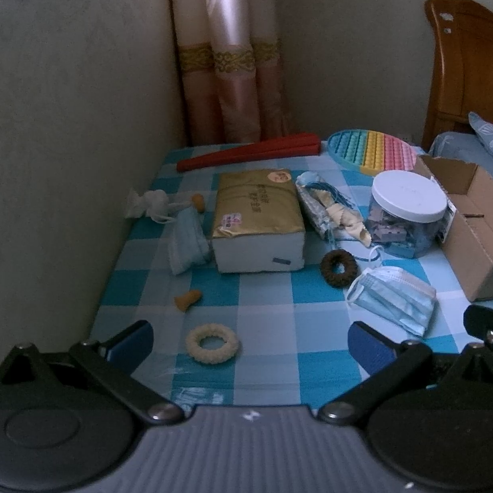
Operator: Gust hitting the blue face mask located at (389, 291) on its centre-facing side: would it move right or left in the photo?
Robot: Right
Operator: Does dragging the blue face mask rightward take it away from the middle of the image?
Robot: Yes
